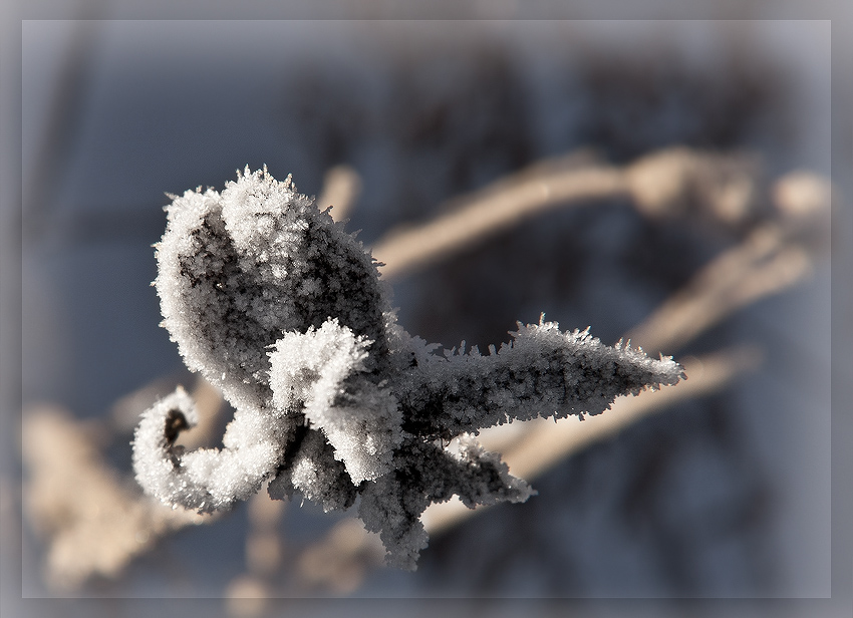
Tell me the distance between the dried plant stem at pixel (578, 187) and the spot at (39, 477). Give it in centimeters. 5.9 centimeters
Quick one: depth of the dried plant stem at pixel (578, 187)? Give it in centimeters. 6.4 centimeters
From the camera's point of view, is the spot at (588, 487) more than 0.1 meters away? No
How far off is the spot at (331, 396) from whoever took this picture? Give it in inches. 0.7 inches
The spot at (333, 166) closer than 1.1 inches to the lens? No
